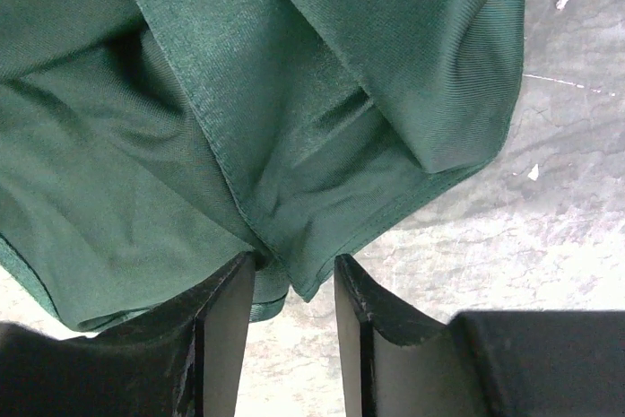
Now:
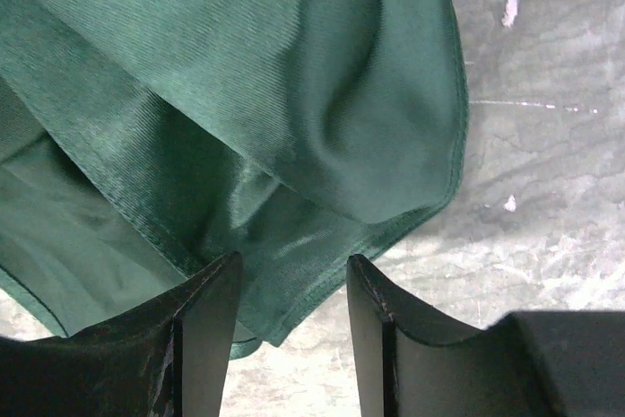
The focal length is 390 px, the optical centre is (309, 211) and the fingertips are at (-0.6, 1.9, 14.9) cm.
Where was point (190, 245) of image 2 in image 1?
[253, 182]
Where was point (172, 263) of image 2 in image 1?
[237, 200]
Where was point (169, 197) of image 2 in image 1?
[250, 120]
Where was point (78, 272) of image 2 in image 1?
[78, 219]
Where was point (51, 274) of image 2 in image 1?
[40, 223]
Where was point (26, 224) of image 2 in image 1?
[17, 158]
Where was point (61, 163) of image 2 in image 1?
[119, 72]
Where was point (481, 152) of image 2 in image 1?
[518, 123]
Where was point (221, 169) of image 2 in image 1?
[292, 100]
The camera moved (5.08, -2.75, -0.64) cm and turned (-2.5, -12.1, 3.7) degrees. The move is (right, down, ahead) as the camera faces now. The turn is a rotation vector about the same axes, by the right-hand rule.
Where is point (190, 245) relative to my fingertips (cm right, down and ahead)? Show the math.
In image 1: (253, 182)
Lens distortion: small
Without the rotation = (253, 182) rotated by (2.5, 12.1, -3.7) degrees = (333, 166)
Parallax in x = 333 - 190 = 143 px
Pixels from centre = 333 - 309 = 24 px
Depth = (focal length · move right - pixels from centre · move ahead) / parallax = (390 · 5.08 - 24 · (-0.64)) / 143 = (1981.2 - (-15.36)) / 143 = 1996.56 / 143 = 14.0 cm
Right of the camera = (x - centre x) · depth / focal length = (190 - 309) · 14.0 / 390 = -4.3 cm
Down from the camera = (y - centre y) · depth / focal length = (245 - 211) · 14.0 / 390 = 1.2 cm
Offset = (right, down, depth) - fingertips = (-4.3, 1.2, 14.0) - (-0.6, 1.9, 14.9) = (-3.7, -0.7, -0.9) cm
Would closing now pinch that exact spot? maybe
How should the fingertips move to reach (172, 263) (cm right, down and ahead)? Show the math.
In image 1: (237, 200)
Lens distortion: small
Without the rotation = (237, 200) rotated by (2.5, 12.1, -3.7) degrees = (319, 185)
Parallax in x = 319 - 172 = 147 px
Pixels from centre = 319 - 309 = 10 px
Depth = (focal length · move right - pixels from centre · move ahead) / parallax = (390 · 5.08 - 10 · (-0.64)) / 147 = (1981.2 - (-6.4)) / 147 = 1987.6 / 147 = 13.5 cm
Right of the camera = (x - centre x) · depth / focal length = (172 - 309) · 13.5 / 390 = -4.7 cm
Down from the camera = (y - centre y) · depth / focal length = (263 - 211) · 13.5 / 390 = 1.8 cm
Offset = (right, down, depth) - fingertips = (-4.7, 1.8, 13.5) - (-0.6, 1.9, 14.9) = (-4.1, -0.1, -1.4) cm
Would closing now pinch that exact spot? maybe
